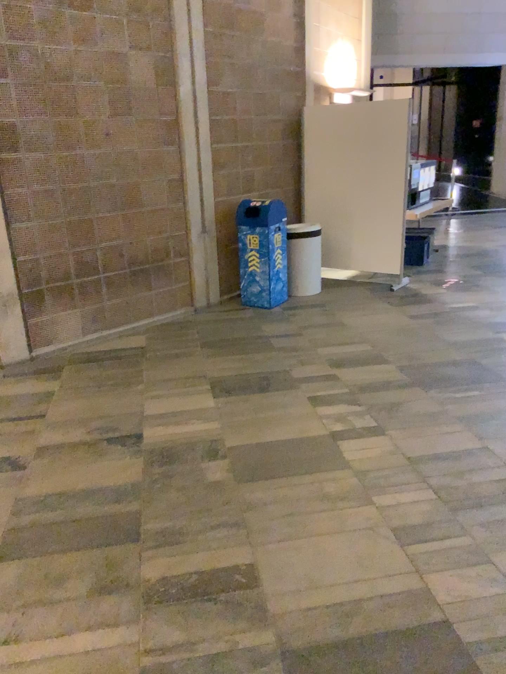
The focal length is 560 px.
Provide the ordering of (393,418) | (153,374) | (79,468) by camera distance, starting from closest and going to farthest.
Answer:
1. (79,468)
2. (393,418)
3. (153,374)

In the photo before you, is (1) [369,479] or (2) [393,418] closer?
(1) [369,479]

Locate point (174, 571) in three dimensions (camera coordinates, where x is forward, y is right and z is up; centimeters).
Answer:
(219, -31, -95)

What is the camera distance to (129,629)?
6.35 feet

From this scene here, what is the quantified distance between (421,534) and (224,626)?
0.92 meters

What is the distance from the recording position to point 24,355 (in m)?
4.45

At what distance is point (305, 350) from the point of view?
14.6 ft

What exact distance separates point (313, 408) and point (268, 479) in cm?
82

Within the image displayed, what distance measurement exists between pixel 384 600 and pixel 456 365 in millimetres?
2327

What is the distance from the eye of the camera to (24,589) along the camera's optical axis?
7.05 feet

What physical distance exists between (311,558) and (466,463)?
1.06 meters

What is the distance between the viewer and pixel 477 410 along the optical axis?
3.34 metres

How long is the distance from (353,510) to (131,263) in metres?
3.23

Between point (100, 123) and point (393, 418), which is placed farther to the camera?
point (100, 123)

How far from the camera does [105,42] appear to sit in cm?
441

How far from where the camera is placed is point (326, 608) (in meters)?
1.99

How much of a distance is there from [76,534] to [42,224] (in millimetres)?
2707

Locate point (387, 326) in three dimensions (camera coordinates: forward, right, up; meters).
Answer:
(4.88, 1.18, 0.03)

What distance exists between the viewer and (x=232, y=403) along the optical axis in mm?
3611

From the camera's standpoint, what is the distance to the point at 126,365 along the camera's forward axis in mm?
4281

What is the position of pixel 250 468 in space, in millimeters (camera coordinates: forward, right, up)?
(2879, -8, -717)

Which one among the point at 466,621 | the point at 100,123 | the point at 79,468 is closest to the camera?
the point at 466,621

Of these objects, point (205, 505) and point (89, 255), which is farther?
point (89, 255)
